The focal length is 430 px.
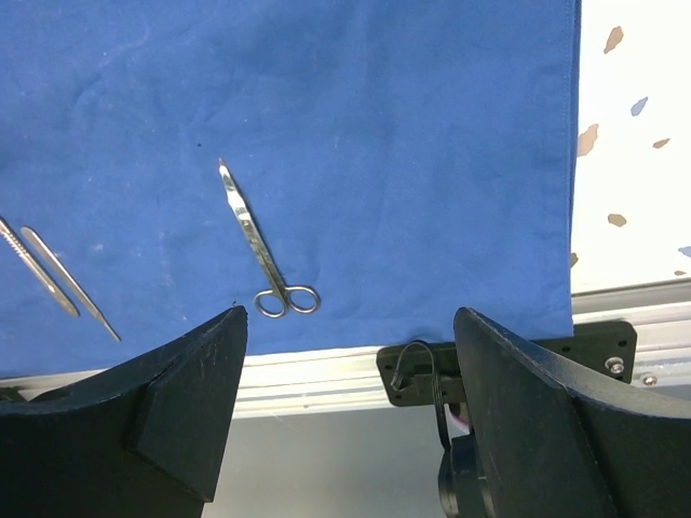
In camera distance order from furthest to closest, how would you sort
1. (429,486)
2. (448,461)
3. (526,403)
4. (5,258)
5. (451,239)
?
(429,486)
(5,258)
(451,239)
(448,461)
(526,403)

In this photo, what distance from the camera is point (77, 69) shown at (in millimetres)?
241

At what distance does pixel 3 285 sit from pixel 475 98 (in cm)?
40.8

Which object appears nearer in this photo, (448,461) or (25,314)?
(448,461)

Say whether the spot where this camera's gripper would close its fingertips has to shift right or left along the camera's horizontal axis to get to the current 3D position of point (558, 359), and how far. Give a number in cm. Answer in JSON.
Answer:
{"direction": "right", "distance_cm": 4.8}

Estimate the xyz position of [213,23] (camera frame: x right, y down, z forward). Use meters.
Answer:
(-0.074, -0.127, 0.220)

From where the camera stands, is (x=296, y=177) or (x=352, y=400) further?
(x=352, y=400)

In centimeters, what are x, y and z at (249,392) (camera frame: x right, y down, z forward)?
(-10.2, 12.4, 41.7)

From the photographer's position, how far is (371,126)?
0.25 meters

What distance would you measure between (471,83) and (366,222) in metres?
0.11

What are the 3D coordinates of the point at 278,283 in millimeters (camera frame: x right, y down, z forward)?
(-58, 13, 326)

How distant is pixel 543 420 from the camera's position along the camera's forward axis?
80 mm

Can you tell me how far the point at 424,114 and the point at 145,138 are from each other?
17.3cm

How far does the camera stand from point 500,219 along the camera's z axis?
27.3 cm

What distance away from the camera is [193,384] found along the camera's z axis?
0.10 metres

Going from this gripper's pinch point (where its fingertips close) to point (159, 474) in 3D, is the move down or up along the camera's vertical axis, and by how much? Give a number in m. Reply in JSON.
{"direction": "down", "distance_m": 0.023}

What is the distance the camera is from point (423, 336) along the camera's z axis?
0.34 meters

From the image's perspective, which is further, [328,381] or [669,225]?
[328,381]

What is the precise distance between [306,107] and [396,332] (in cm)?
18.6

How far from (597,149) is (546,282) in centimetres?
9.2

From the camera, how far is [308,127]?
25.3 cm

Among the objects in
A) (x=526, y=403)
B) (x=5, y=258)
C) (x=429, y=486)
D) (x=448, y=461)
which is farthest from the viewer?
(x=429, y=486)

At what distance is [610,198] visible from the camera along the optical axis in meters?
0.26

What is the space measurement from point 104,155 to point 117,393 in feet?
0.83

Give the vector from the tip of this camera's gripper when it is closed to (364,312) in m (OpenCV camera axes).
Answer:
(0.009, 0.019, 0.185)

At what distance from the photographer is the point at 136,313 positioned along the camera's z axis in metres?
0.37

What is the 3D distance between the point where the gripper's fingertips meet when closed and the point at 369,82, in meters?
0.15
